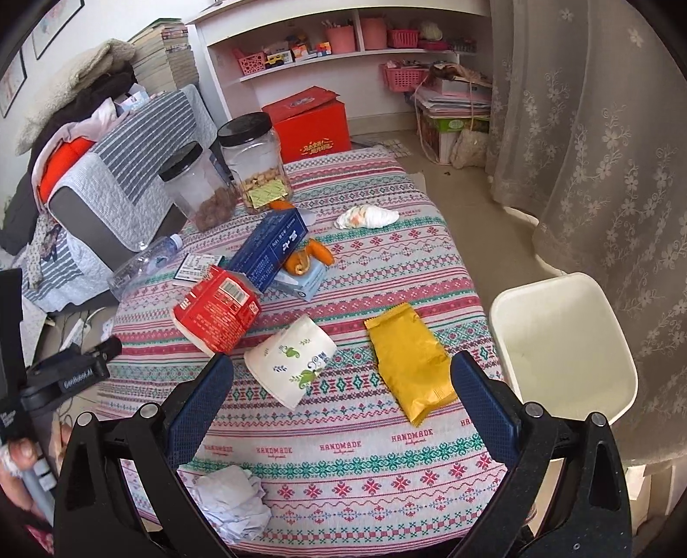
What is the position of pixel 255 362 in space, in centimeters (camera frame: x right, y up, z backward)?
(-8.7, -8.2, -24.6)

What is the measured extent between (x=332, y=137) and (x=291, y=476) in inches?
37.40

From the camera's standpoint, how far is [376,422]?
241 millimetres

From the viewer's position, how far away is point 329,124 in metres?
0.809

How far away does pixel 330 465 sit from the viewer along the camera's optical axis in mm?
220

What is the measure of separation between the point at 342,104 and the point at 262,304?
761mm

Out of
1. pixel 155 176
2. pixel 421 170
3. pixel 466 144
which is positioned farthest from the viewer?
pixel 421 170

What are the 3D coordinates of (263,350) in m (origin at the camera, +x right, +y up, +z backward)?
(-0.080, -0.072, -0.255)

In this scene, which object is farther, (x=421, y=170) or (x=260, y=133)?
(x=421, y=170)

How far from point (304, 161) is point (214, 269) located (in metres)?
0.343

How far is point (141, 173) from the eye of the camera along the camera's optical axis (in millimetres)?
553

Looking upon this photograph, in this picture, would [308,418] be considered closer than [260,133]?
Yes

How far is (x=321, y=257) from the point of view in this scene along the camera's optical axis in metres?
0.328

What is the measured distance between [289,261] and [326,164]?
0.306 meters

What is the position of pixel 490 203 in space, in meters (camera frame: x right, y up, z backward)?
(0.491, 0.252, -0.772)

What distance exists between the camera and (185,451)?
61 mm

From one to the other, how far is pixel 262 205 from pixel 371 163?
0.772 feet

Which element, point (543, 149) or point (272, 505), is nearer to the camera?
point (272, 505)

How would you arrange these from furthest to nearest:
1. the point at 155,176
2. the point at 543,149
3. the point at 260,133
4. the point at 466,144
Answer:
the point at 466,144, the point at 155,176, the point at 543,149, the point at 260,133

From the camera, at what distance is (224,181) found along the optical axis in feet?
1.483

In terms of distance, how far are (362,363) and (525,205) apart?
741 millimetres

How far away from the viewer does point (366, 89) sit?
1009mm

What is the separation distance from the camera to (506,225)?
0.710 meters
